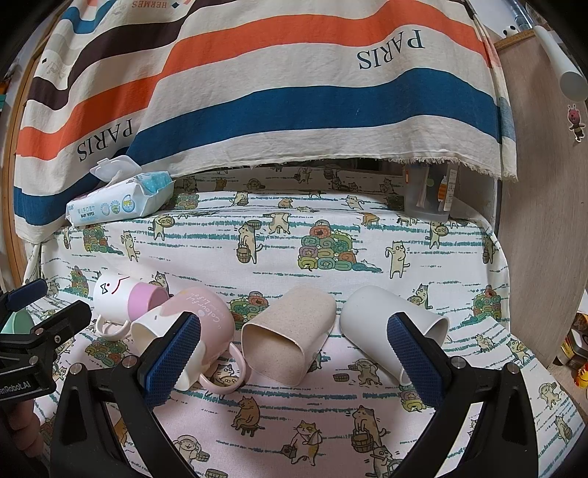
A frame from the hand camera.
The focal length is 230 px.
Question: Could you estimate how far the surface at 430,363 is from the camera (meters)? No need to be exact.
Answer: 0.06 m

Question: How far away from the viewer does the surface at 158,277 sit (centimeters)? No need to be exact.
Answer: 30 cm

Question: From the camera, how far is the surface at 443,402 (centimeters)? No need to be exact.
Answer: 5 cm

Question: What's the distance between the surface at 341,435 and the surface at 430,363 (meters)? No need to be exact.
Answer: 0.14 m

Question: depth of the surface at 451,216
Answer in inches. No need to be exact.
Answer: 12 in

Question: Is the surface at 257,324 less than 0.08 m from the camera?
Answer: no

